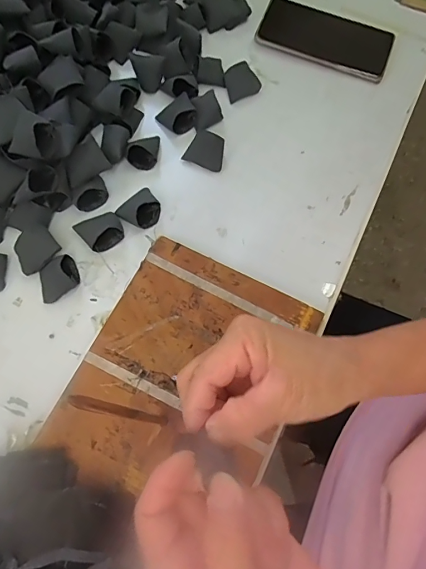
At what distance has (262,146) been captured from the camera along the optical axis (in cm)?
47.5

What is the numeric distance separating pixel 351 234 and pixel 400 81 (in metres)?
0.21

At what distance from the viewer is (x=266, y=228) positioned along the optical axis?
436 millimetres

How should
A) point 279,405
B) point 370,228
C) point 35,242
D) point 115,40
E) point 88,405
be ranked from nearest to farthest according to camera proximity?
point 279,405 < point 88,405 < point 35,242 < point 115,40 < point 370,228

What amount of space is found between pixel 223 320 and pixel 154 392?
89mm

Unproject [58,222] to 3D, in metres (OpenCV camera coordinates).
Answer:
(-0.159, -0.063, 0.433)

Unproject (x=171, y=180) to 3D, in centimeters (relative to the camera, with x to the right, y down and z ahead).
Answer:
(-4.5, -11.1, 45.2)

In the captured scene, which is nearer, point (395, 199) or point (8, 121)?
point (8, 121)

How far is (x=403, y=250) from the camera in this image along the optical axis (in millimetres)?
1269

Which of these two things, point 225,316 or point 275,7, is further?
point 275,7

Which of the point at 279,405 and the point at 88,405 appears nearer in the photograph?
the point at 279,405

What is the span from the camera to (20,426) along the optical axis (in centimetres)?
36.1

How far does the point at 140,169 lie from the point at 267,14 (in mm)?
275

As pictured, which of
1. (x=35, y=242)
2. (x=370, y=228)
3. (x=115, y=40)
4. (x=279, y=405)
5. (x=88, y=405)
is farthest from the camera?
(x=370, y=228)

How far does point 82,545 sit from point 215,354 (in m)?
0.19

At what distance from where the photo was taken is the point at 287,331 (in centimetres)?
24.2

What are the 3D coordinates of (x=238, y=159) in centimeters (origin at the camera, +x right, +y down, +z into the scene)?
(2.9, -13.8, 46.7)

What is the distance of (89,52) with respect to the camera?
1.537ft

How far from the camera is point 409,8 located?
0.55 meters

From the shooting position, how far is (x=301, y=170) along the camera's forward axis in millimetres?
465

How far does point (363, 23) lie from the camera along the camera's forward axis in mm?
525

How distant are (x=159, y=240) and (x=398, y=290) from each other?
1.01 metres

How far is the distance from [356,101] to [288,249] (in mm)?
218
